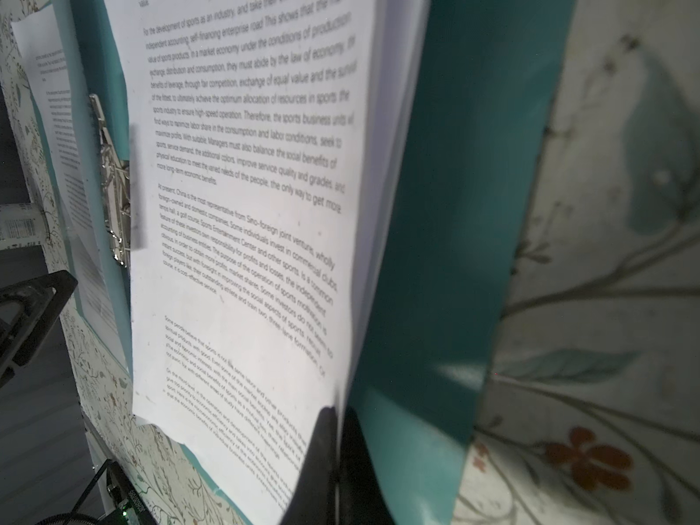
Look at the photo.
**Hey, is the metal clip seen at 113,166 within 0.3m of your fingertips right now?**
Yes.

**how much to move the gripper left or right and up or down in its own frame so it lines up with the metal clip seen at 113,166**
0.140m left, then 0.051m up.

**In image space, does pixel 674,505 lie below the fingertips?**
Yes.

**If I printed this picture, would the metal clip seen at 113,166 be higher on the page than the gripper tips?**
Yes.

